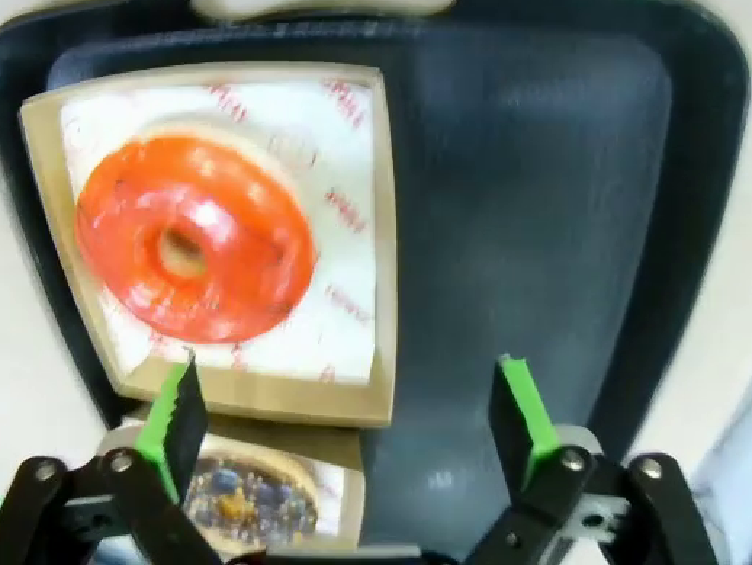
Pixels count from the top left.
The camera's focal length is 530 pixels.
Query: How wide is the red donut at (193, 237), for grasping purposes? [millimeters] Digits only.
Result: 89
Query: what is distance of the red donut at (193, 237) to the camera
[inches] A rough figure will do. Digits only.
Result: 7
